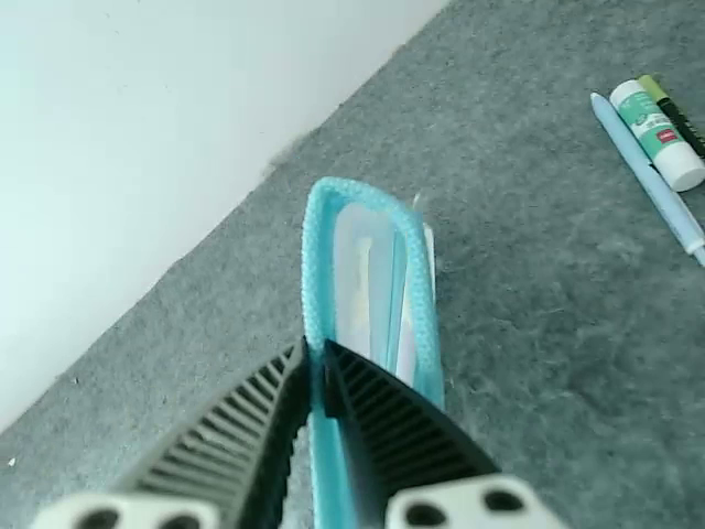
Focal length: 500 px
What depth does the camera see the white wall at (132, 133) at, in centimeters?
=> Estimated at 41.8 cm.
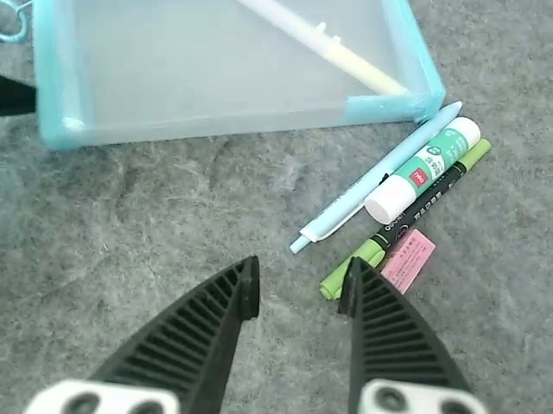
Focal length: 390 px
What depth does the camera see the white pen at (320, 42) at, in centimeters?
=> Estimated at 24.7 cm.
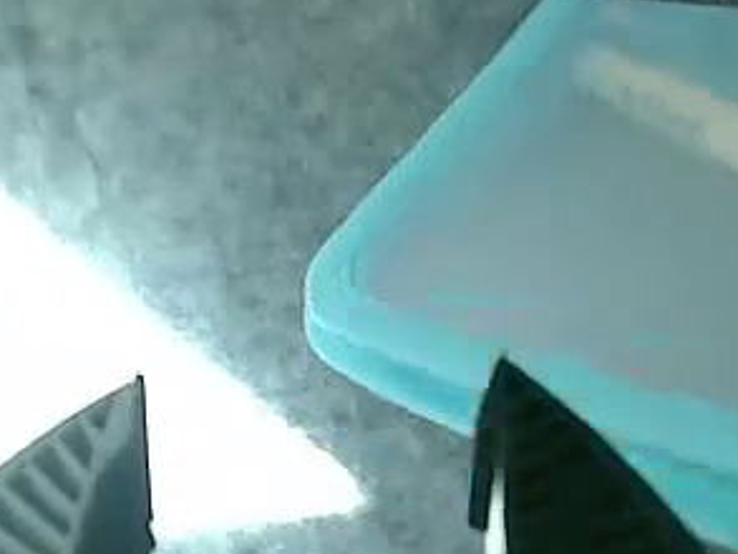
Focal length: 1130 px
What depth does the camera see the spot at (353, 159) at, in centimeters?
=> Estimated at 29.4 cm.
